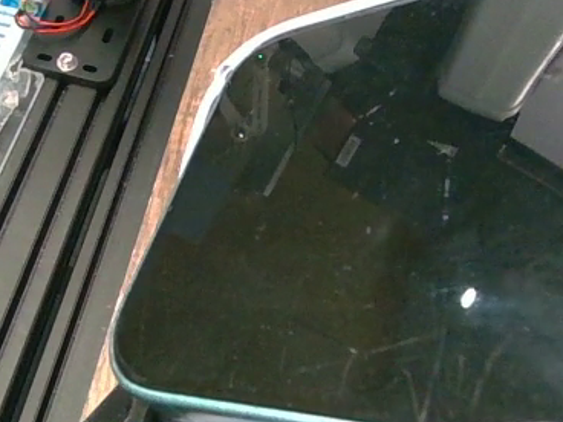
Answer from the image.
Query: What's the depth of the spot at pixel column 164, row 121 in this frame?
Result: 43.7 cm
Query: Estimate depth: the spot at pixel column 395, row 167.
Result: 9.7 cm
Query: Which one is less deep in the scene, the spot at pixel column 118, row 31 or the spot at pixel column 294, row 236?
Result: the spot at pixel column 294, row 236
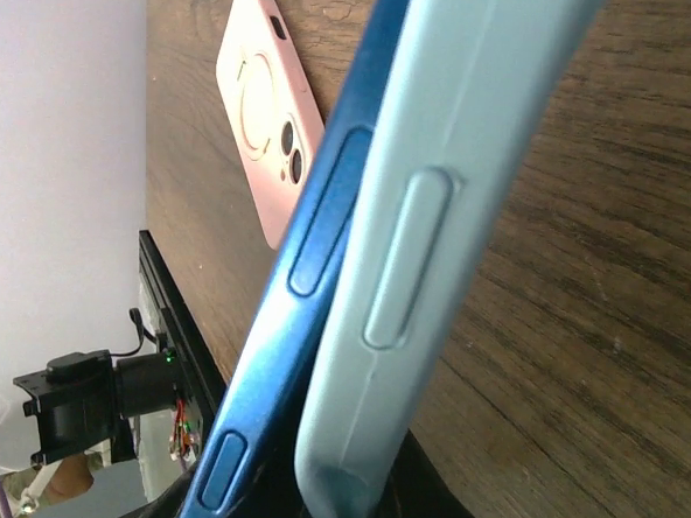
Query: What's the depth of the pale blue case seen at column 438, row 218 in this frame?
Result: 3.9 cm
Query: Estimate depth: the spot at pixel column 558, row 278.
Result: 12.1 cm
Query: Which one is less deep in the scene, the spot at pixel column 271, row 102 or the spot at pixel column 660, row 369?
Result: the spot at pixel column 660, row 369
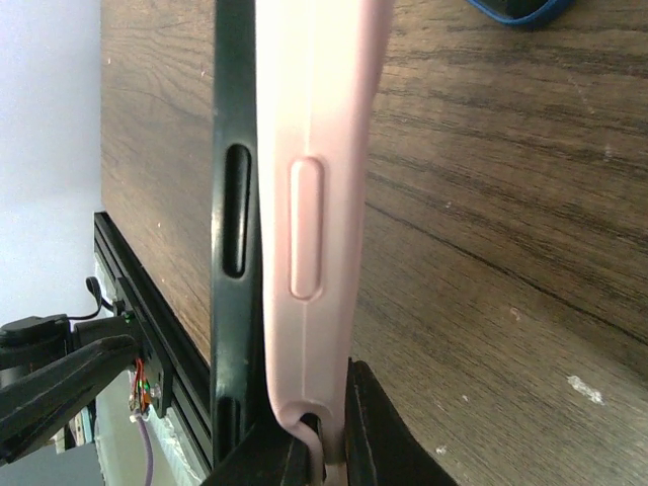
Query: What's the depth of the pink case seen at column 315, row 204 in this frame?
Result: 4.4 cm
Query: Estimate depth: the spot at pixel column 539, row 319.
Result: 11.4 cm
Query: Which one is less deep in the scene, the spot at pixel column 199, row 338 or the spot at pixel column 580, row 346?
Result: the spot at pixel column 580, row 346
